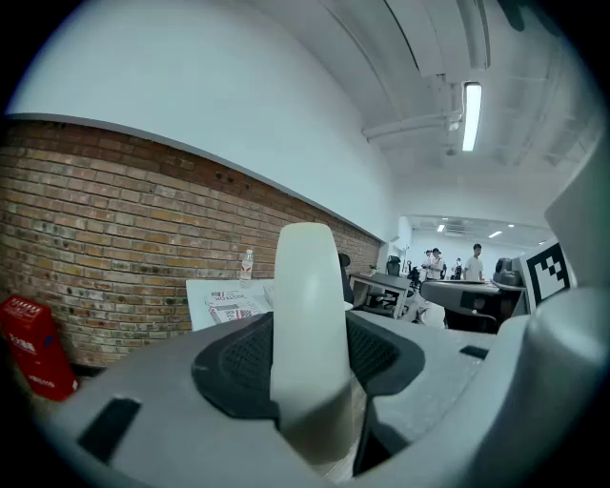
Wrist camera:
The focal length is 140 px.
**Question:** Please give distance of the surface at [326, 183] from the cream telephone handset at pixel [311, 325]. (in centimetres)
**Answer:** 131.2

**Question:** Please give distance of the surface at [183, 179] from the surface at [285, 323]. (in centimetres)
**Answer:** 93.4

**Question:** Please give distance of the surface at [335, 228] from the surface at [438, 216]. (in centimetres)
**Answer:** 242.7

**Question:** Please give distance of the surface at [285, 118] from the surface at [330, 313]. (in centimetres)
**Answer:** 119.8

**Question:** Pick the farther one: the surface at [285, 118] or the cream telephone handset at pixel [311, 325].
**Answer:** surface at [285, 118]

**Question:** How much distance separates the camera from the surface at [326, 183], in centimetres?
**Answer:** 123.6

